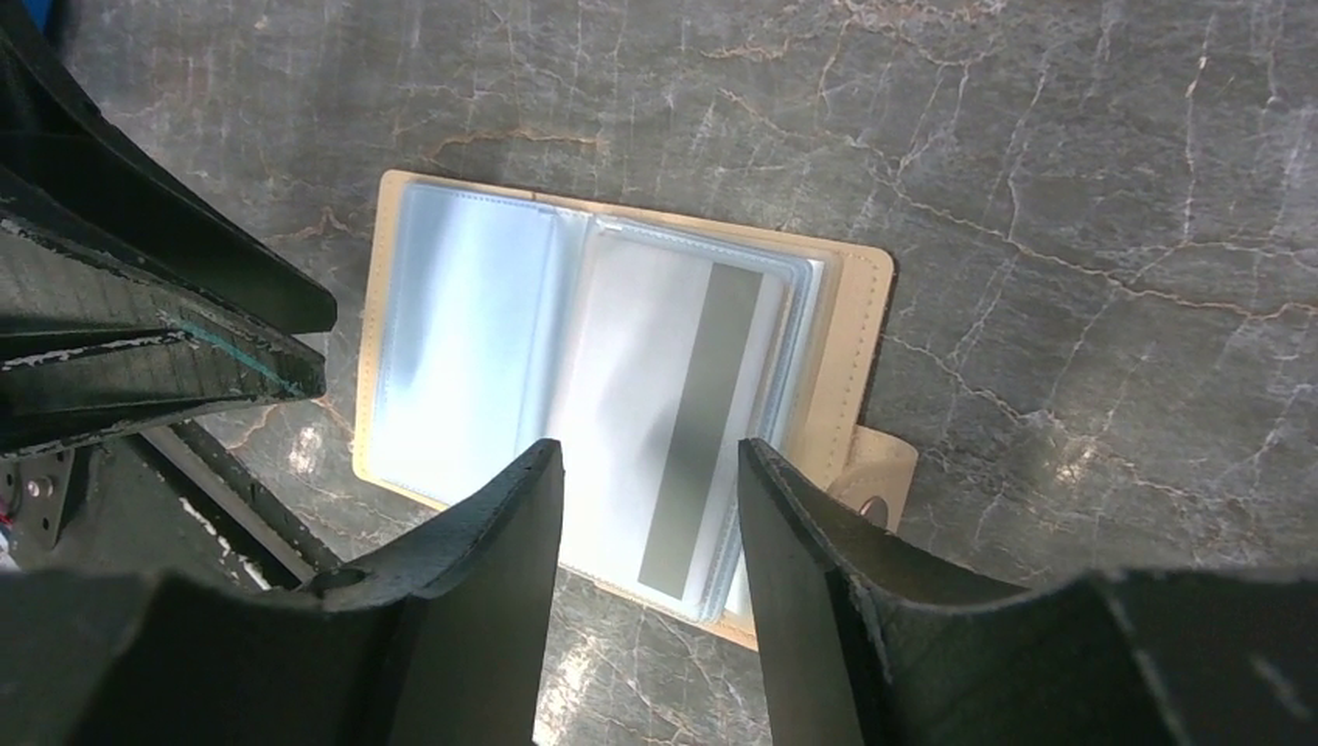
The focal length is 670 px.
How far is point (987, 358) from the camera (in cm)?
14.6
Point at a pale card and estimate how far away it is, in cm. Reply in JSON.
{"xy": [684, 389], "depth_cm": 16.8}
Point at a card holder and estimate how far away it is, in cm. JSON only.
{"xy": [864, 327], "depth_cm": 15.4}
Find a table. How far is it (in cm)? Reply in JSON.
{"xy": [1088, 187], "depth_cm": 13.5}
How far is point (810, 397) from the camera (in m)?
0.16
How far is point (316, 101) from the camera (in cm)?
23.6
